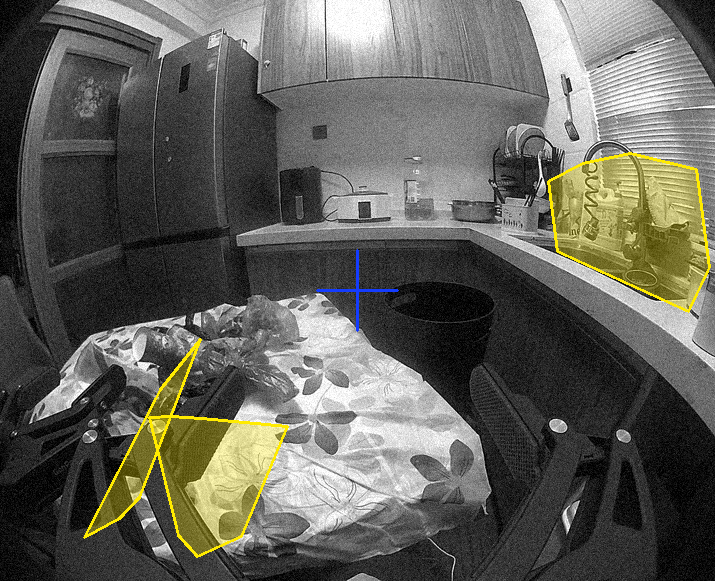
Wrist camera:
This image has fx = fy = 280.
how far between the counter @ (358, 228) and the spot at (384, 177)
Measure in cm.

about 63.1cm

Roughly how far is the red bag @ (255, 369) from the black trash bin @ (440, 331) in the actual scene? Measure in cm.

about 29.2cm

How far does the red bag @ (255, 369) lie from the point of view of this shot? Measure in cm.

about 36.1cm

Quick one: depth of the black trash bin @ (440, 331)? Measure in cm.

about 43.2cm

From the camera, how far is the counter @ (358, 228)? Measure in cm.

about 106.1cm

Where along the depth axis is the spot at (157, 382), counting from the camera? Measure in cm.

about 28.7cm

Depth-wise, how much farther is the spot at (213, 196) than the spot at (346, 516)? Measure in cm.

about 72.4cm

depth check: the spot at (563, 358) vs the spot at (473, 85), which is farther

the spot at (473, 85)

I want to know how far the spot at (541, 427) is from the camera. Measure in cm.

about 6.8cm

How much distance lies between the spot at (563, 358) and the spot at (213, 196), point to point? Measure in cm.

about 121.8cm

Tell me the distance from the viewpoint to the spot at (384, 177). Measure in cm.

about 150.7cm

